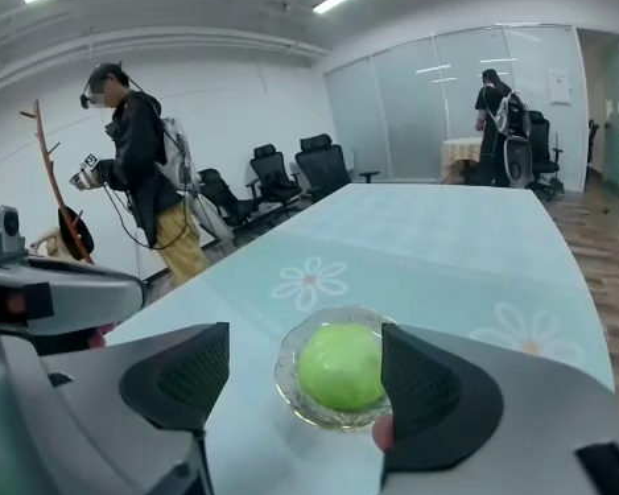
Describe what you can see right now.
A gripper's two jaws are around a round green object in a clear dish on a pale, flower-patterned table, with two people wearing backpacks and several black office chairs in the background.
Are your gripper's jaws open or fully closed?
The jaws are open, with a gap between them.
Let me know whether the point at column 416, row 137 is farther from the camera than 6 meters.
nope
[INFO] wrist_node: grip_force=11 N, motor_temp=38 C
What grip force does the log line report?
11 N
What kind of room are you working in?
An office-like room
